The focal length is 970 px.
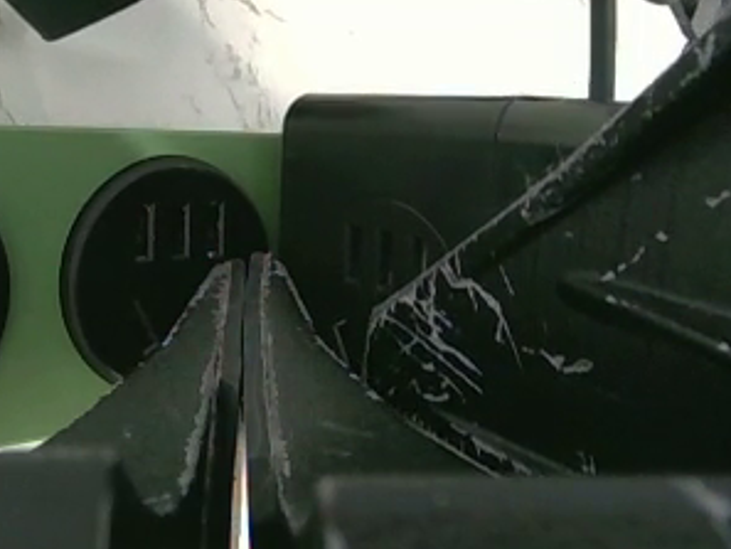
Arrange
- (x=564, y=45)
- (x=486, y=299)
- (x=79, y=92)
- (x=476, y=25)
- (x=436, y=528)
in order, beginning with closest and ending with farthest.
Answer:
1. (x=436, y=528)
2. (x=486, y=299)
3. (x=79, y=92)
4. (x=476, y=25)
5. (x=564, y=45)

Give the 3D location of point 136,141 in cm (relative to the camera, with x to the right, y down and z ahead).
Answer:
(-3.4, -2.0, 14.2)

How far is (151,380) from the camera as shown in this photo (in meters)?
0.098

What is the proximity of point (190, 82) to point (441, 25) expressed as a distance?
90 millimetres

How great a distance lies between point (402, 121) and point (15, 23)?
0.083 meters

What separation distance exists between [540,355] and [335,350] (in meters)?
0.043

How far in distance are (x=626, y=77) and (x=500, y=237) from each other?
25.0 centimetres

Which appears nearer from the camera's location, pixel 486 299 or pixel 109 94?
pixel 486 299

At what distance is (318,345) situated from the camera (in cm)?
11.0

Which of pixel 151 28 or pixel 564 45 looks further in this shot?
pixel 564 45

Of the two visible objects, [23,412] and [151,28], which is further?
[151,28]

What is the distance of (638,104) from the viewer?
92 millimetres

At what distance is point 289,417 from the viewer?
8.9 centimetres

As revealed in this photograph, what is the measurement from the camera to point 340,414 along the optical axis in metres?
0.091

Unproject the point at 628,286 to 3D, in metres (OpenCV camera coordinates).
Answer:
(0.026, 0.001, 0.100)

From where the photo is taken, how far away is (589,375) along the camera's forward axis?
105 mm

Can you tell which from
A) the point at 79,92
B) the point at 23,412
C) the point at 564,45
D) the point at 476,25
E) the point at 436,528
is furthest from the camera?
the point at 564,45

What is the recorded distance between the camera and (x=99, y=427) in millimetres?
85

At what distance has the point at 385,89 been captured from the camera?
246 millimetres

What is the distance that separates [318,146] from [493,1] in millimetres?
157

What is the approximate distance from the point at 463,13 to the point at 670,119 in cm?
18.8

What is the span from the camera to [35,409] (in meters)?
0.136

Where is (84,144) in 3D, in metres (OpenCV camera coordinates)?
(-0.041, -0.019, 0.137)
